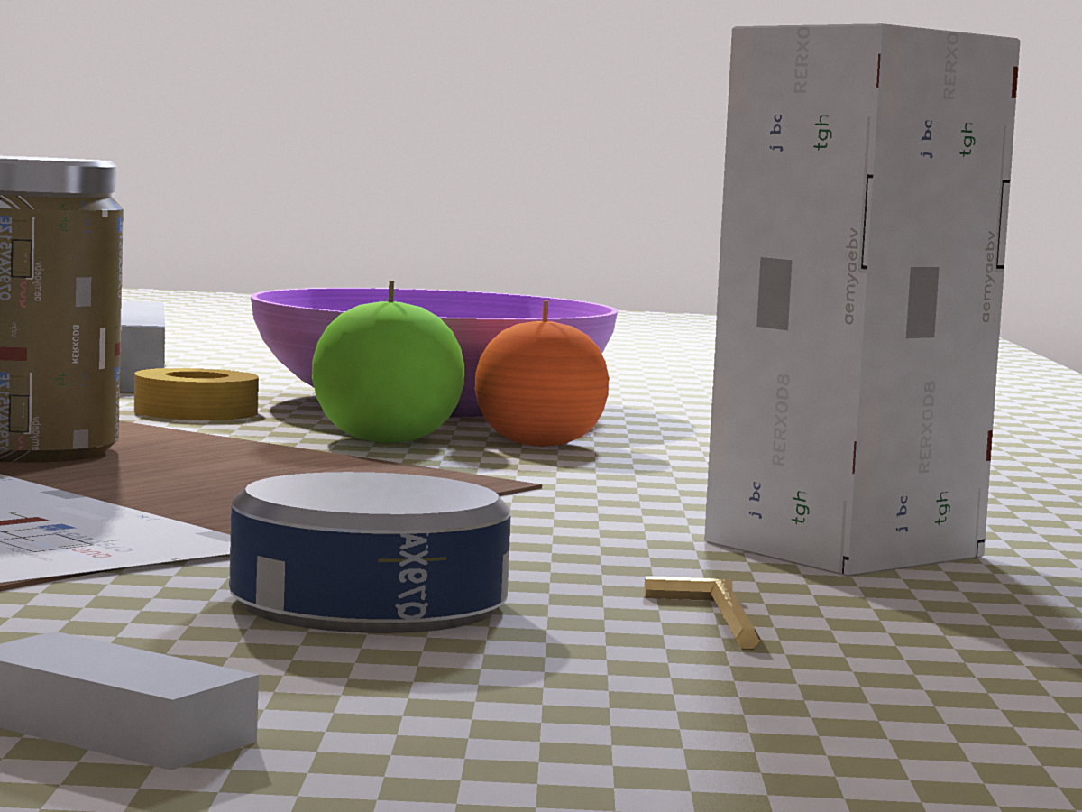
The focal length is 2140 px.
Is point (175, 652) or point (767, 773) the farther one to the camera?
point (175, 652)

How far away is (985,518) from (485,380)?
0.30 metres

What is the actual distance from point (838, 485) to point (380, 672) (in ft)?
0.73

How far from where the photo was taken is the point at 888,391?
737mm

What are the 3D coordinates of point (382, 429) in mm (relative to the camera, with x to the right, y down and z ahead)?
(-73, 11, 986)

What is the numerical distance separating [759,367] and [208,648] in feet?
0.83

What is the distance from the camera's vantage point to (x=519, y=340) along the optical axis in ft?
3.28

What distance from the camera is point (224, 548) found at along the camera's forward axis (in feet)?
2.39

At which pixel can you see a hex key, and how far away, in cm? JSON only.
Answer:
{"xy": [707, 593], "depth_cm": 68.5}

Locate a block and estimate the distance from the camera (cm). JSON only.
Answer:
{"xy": [125, 700], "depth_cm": 48.5}

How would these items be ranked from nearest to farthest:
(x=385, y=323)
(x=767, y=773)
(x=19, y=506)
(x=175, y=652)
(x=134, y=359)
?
(x=767, y=773) < (x=175, y=652) < (x=19, y=506) < (x=385, y=323) < (x=134, y=359)

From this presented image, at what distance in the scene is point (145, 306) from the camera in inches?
50.23

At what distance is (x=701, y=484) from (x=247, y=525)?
0.34 m

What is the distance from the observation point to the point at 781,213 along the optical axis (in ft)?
2.46

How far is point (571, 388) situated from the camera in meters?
0.99

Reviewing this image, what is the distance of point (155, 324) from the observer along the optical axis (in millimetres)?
1162

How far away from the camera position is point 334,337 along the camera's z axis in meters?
0.99

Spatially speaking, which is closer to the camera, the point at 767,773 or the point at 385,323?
the point at 767,773

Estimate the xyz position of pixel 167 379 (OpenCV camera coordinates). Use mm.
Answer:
(-185, -13, 1061)
